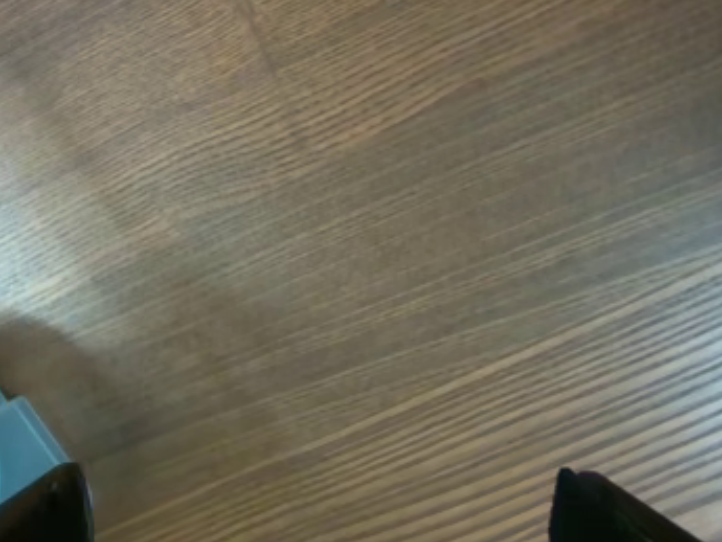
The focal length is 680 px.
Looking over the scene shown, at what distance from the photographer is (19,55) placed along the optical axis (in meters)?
0.306

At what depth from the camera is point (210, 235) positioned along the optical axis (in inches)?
12.46

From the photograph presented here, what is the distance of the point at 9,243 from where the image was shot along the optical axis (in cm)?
32.2

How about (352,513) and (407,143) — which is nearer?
(407,143)

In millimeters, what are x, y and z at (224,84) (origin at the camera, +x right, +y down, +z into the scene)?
(-62, -85, 304)

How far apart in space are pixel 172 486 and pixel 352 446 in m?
0.093

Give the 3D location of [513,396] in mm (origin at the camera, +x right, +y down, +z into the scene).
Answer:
(71, 59, 324)

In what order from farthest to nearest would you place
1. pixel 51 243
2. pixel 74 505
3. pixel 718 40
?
1. pixel 51 243
2. pixel 718 40
3. pixel 74 505

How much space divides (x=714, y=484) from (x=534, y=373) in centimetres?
10.1

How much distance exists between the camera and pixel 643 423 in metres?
0.324

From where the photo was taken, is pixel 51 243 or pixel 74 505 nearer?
pixel 74 505

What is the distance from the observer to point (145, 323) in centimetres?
32.5

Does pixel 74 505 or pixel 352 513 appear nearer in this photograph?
pixel 74 505

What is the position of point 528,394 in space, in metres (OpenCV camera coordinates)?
(0.078, 0.058, 0.323)

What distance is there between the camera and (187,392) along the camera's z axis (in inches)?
13.02

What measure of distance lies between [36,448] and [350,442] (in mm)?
158

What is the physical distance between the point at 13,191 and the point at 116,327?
0.267ft

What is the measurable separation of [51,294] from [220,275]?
3.35 inches

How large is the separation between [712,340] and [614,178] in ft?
0.287

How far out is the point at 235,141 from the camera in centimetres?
30.8

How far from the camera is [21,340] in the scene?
0.330 m

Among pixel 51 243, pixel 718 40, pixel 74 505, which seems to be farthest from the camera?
pixel 51 243

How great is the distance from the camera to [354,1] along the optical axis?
0.295 metres
